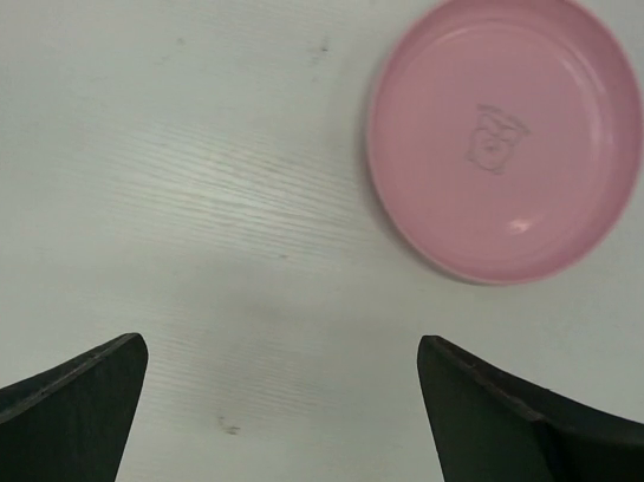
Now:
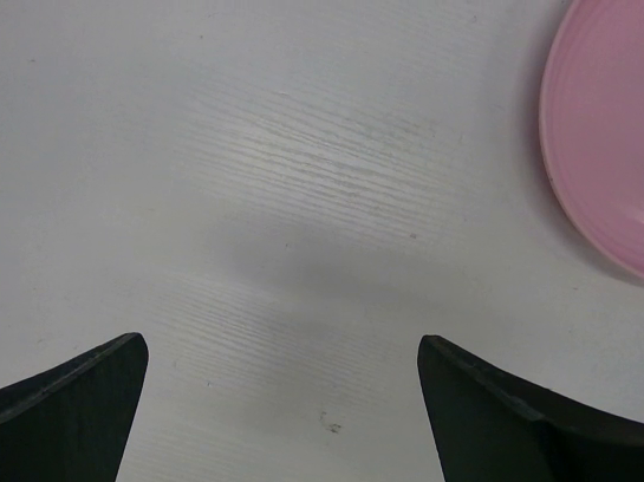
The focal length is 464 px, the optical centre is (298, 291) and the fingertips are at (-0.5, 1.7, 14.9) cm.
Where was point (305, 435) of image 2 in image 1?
[207, 439]
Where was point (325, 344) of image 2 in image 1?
[218, 356]
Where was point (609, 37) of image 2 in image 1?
[415, 90]
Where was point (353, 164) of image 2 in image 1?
[227, 200]
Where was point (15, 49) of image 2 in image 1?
out of view
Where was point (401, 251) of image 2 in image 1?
[275, 270]
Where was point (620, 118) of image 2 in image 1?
[432, 152]
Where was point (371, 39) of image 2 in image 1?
[232, 96]
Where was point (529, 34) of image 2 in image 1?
[358, 90]
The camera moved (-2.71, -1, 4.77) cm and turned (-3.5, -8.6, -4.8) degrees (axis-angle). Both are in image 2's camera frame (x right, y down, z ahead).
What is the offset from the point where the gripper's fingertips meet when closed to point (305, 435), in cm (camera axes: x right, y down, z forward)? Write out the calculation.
Same point in image 1: (207, 439)
Lens distortion: small
With the camera's turn undone = (207, 439) rotated by (3.5, 8.6, 4.8) degrees = (268, 401)
Disparity in x = 268 − 305 = -37 px
Pixels from centre = 268 − 298 = -30 px
Depth = (focal length × move right − pixels from centre × move ahead) / disparity = (464 × (-2.71) − (-30) × 4.77) / (-37) = (-1257.44 − (-143.1)) / (-37) = -1114.34 / (-37) = 30.1 cm
Right of the camera = (x − centre x) × depth / focal length = (305 − 298) × 30.1 / 464 = 0.5 cm
Down from the camera = (y − centre y) × depth / focal length = (435 − 291) × 30.1 / 464 = 9.3 cm
From the fingertips = (right, down, depth) − fingertips = (0.5, 9.3, 30.1) − (-0.5, 1.7, 14.9) = (1.0, 7.6, 15.2) cm
Would closing now pinch that exact spot? no
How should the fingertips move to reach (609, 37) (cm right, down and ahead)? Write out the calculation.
Same point in image 1: (415, 90)
Lens distortion: small
With the camera's turn undone = (415, 90) rotated by (3.5, 8.6, 4.8) degrees = (517, 58)
Disparity in x = 517 − 609 = -92 px
Pixels from centre = 517 − 298 = 219 px
Depth = (focal length × move right − pixels from centre × move ahead) / disparity = (464 × (-2.71) − 219 × 4.77) / (-92) = (-1257.44 − 1044.63) / (-92) = -2302.07 / (-92) = 25.0 cm
Right of the camera ≈ 17.0 cm
Down from the camera ≈ -13.9 cm
From the fingertips = (right, down, depth) − fingertips = (17.0, -13.9, 25.0) − (-0.5, 1.7, 14.9) = (17.5, -15.6, 10.1) cm
Would closing now pinch that exact spot? no
